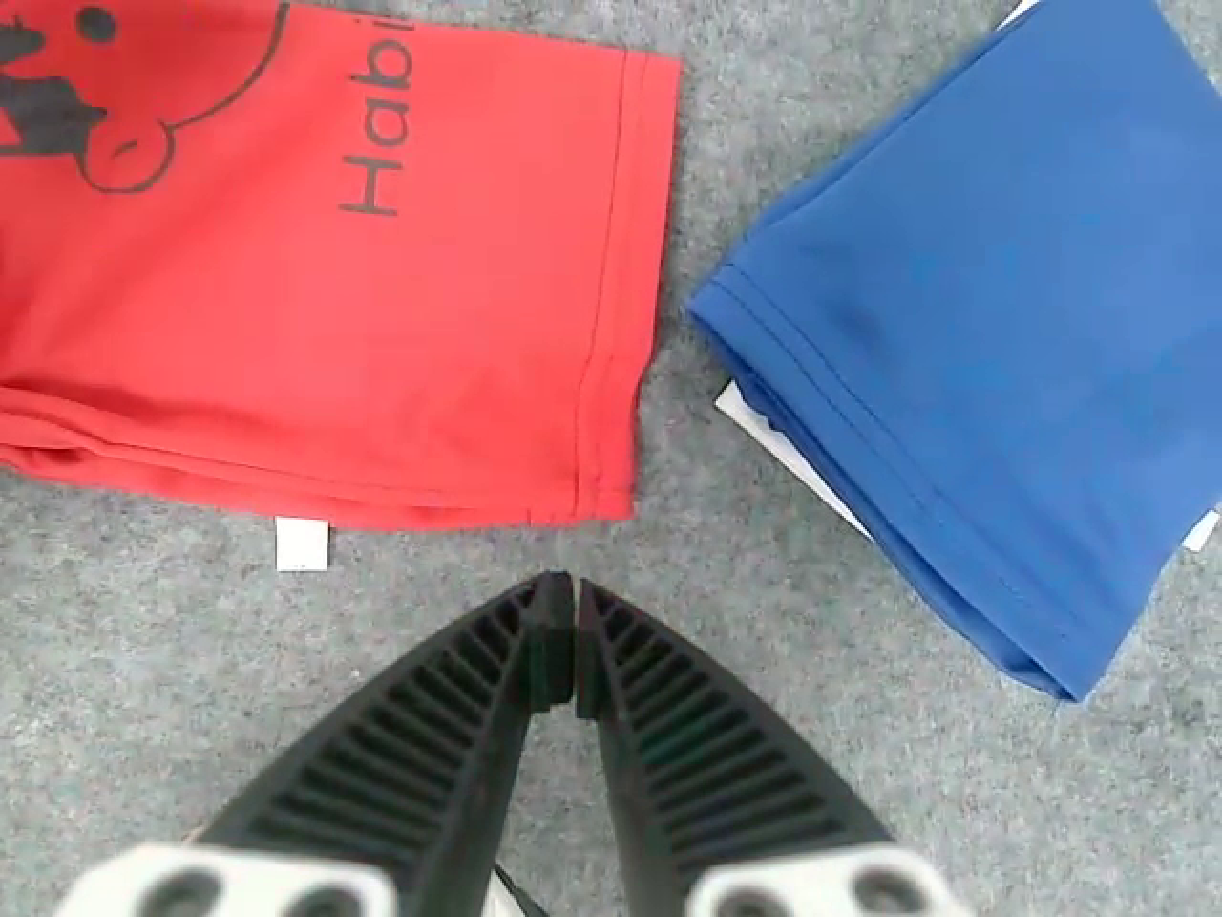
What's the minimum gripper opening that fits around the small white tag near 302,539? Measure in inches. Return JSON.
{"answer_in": 0.5}
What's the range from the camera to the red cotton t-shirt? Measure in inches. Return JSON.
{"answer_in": 9.8}
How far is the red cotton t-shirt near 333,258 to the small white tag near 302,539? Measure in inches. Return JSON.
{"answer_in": 3.2}
